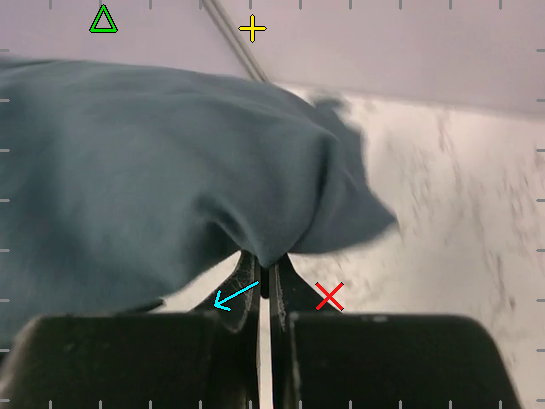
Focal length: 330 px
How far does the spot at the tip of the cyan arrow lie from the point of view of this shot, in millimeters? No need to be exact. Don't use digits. eighty-two millimetres
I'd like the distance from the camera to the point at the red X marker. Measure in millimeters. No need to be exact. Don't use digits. five hundred eighty-five millimetres
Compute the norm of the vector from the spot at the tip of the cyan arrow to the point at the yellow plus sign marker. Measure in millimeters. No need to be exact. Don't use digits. eight hundred thirty-eight millimetres
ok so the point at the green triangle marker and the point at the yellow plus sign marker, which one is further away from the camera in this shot the point at the yellow plus sign marker
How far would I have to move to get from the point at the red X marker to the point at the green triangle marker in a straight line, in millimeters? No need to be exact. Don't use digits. six hundred eighty-five millimetres
